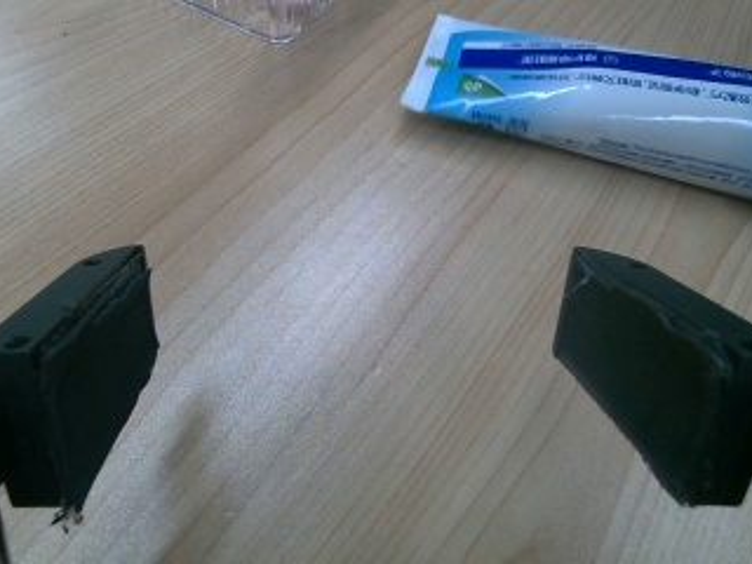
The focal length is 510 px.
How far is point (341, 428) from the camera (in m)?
0.13
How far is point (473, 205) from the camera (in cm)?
16.4
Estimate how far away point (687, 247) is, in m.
0.16
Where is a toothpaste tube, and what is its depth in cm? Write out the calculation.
Position in the image: (710, 123)
Endpoints: (610, 161), (638, 51)
Apparent span = √((638 − 610)² + (161 − 51)²) = 114 px
Physical span ≈ 3.6 cm
Depth = focal length × physical span / apparent span = 510 × 3.6 / 114 = 16.1 cm
